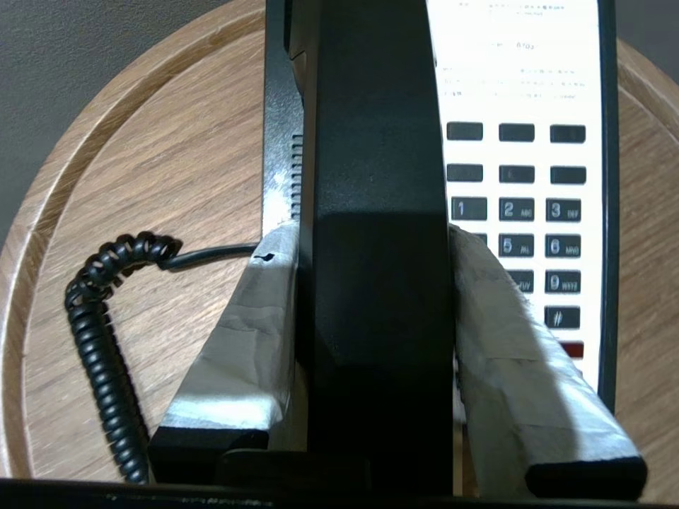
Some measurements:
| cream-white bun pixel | Not found. |
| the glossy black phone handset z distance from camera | 0.106 meters. |
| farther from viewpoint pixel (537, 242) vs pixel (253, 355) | Pixel (537, 242). |
